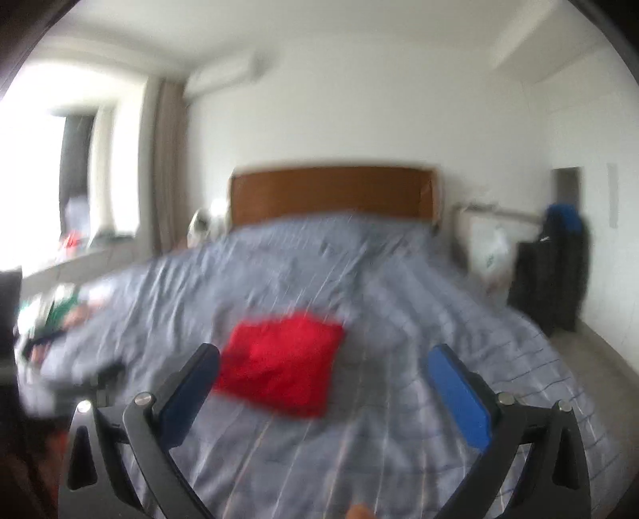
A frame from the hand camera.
> Estimate the camera's range to the surface at (390, 135).
1.81 m
> I want to know how far the surface at (269, 203) is from the camera.
2.02 m
> Which object has the greater depth, the surface at (167, 335) or the surface at (262, 422)?
the surface at (167, 335)
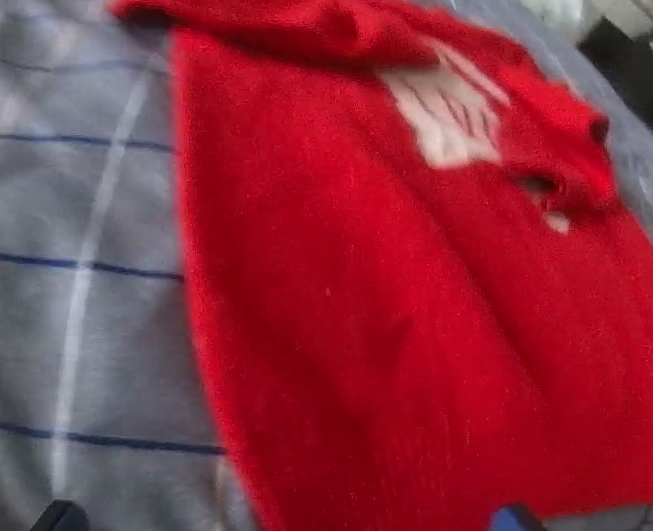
> Estimate the camera's range to the surface at (384, 90).
0.26 m
> I want to know how far the surface at (651, 490) is from the camera.
0.20 m
> Which object has the greater depth, the surface at (233, 371) or the surface at (420, 400)?
the surface at (420, 400)
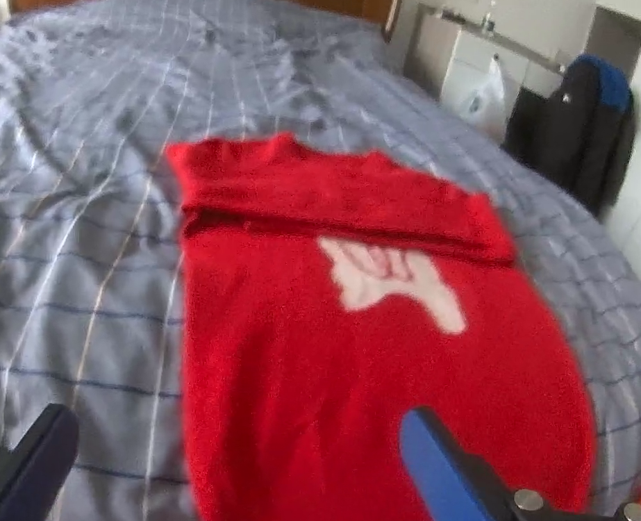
> Estimate the camera's range to the surface at (270, 304).
0.30 m
> I want to know how far the surface at (523, 511) is from the camera.
0.07 m
> Which object has the greater depth, the surface at (548, 480) or the surface at (417, 110)?
the surface at (417, 110)
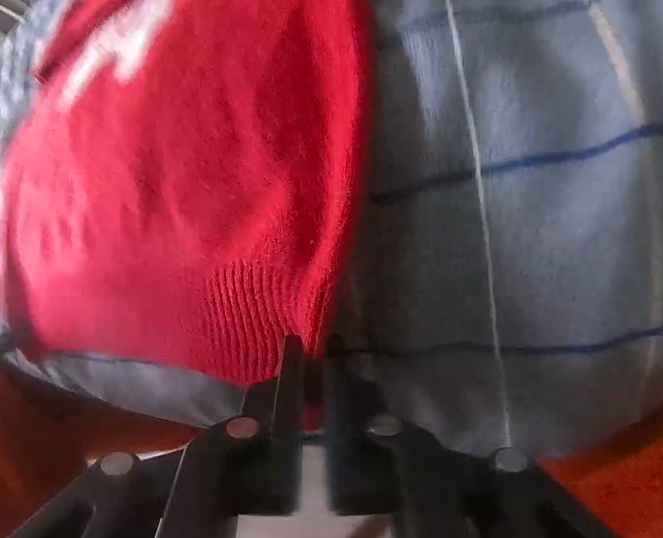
> Estimate the camera's range to the surface at (148, 87).
0.17 m
> I want to know how far the surface at (37, 190) is from the camera.
0.23 m
